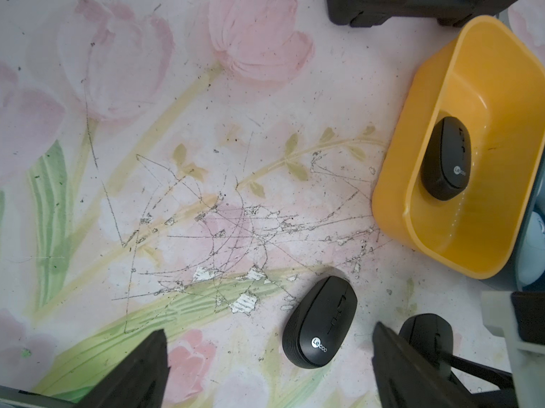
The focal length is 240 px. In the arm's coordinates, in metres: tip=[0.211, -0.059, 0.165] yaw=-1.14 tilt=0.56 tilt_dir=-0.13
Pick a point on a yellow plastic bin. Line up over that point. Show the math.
Yellow plastic bin: at (482, 82)
Where the gripper would land: (225, 261)
Error right in the picture ≈ 0.329 m
Error up in the picture ≈ 0.202 m
Picture right, in the arm's axes = (cos(yaw), sin(yaw)) = (cos(-1.14), sin(-1.14)) = (0.418, -0.909)
Picture up, in the arm's axes = (-sin(yaw), cos(yaw)) = (0.909, 0.418)
Move = error right × picture right + error up × picture up = 0.329 × (0.418, -0.909) + 0.202 × (0.909, 0.418) = (0.321, -0.215) m
New position = tip + move = (0.211, -0.059) + (0.321, -0.215) = (0.532, -0.274) m
Length of the move = √(0.321² + (-0.215)²) = 0.386 m
Lined up already (within 0.02 m)? 0.386 ≥ 0.02, so no
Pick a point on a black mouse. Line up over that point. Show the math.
Black mouse: at (317, 325)
Where the gripper would land: (225, 261)
Error right in the picture ≈ 0.088 m
Error up in the picture ≈ -0.062 m
Picture right, in the arm's axes = (cos(yaw), sin(yaw)) = (cos(-1.14), sin(-1.14)) = (0.418, -0.909)
Picture up, in the arm's axes = (-sin(yaw), cos(yaw)) = (0.909, 0.418)
Move = error right × picture right + error up × picture up = 0.088 × (0.418, -0.909) + (-0.062) × (0.909, 0.418) = (-0.020, -0.106) m
New position = tip + move = (0.211, -0.059) + (-0.020, -0.106) = (0.191, -0.165) m
Length of the move = √((-0.020)² + (-0.106)²) = 0.108 m
Lined up already (within 0.02 m)? 0.108 ≥ 0.02, so no
